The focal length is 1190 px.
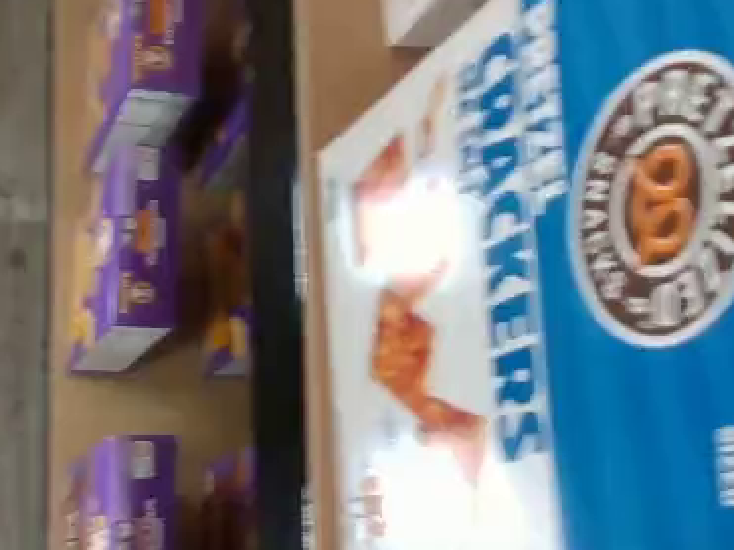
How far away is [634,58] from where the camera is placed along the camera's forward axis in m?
0.246

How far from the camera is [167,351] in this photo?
3.379ft

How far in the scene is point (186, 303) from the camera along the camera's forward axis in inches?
41.02

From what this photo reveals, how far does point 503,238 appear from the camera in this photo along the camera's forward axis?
28.5 cm

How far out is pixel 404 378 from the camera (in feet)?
1.089

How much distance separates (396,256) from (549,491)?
9.8cm

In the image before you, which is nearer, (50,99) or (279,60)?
(279,60)

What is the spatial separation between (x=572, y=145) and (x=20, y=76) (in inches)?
37.34

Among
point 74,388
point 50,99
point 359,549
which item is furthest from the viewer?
point 50,99

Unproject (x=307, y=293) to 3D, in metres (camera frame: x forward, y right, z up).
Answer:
(0.396, -0.020, -0.006)

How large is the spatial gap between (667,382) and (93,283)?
71.2 centimetres

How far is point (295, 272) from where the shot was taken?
415mm

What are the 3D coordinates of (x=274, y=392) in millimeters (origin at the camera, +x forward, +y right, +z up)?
(426, -33, -42)

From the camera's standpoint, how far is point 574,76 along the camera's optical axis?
26.4 cm

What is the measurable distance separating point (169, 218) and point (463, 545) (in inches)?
23.17

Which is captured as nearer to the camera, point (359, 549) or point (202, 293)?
point (359, 549)

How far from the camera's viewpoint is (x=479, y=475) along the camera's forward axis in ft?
0.955

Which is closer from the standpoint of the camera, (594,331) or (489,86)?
(594,331)

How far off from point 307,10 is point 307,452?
15.4 cm

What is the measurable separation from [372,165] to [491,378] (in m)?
0.098

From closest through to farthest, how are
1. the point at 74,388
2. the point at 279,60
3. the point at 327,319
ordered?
the point at 327,319
the point at 279,60
the point at 74,388

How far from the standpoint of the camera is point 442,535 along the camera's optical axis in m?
0.311

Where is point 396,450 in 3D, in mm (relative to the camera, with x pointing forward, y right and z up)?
(336, 8, -49)
